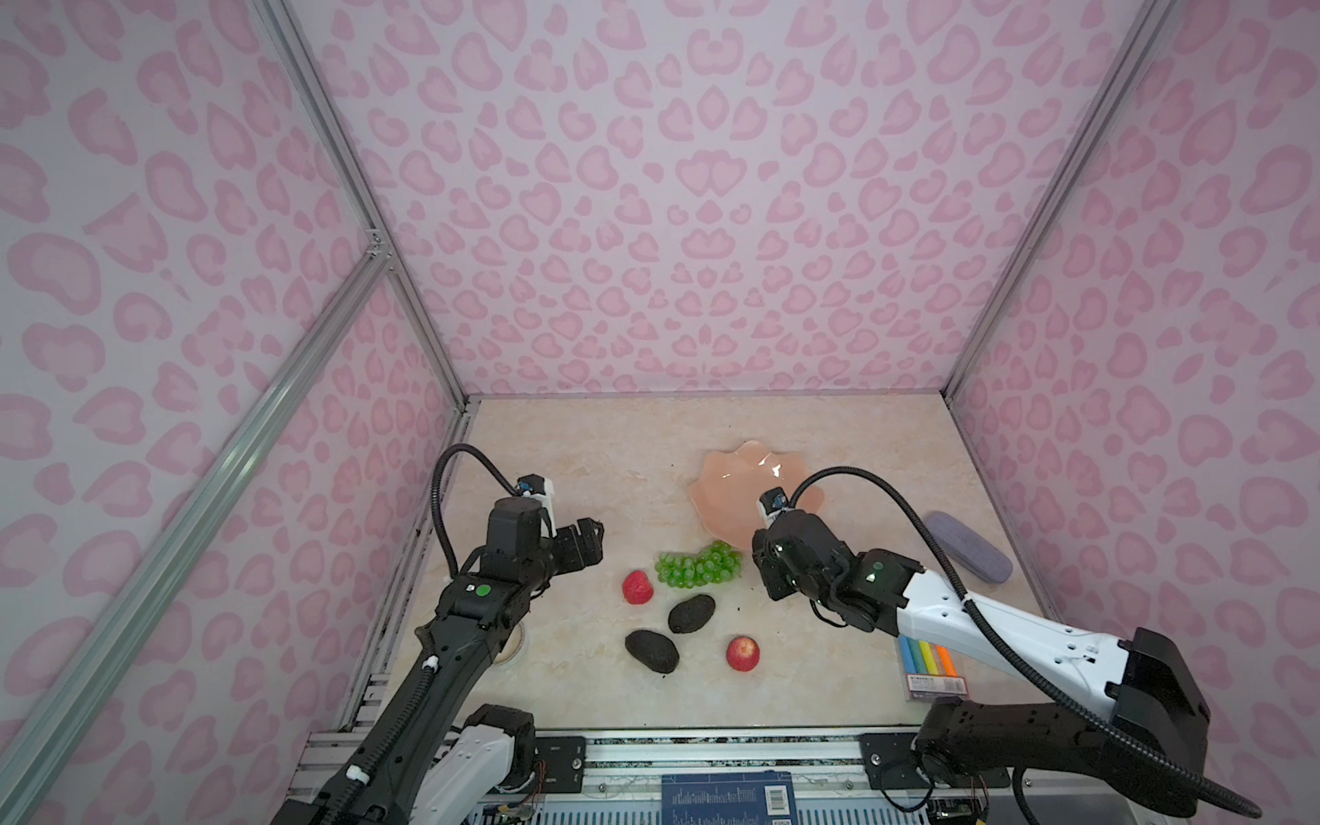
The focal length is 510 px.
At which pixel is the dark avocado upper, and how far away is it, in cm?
(688, 615), 84.9 cm
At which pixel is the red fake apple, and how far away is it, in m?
(742, 653), 0.812 m
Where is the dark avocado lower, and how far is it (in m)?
(656, 652), 0.807 m
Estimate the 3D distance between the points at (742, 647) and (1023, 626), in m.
0.432
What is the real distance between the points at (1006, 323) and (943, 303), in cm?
13.1
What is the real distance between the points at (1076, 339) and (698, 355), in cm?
71.0
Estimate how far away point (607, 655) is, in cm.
85.5
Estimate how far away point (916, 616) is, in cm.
52.0
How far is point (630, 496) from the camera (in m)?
1.056
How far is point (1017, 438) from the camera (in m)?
1.048
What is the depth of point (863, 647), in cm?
85.9
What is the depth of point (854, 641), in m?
0.869
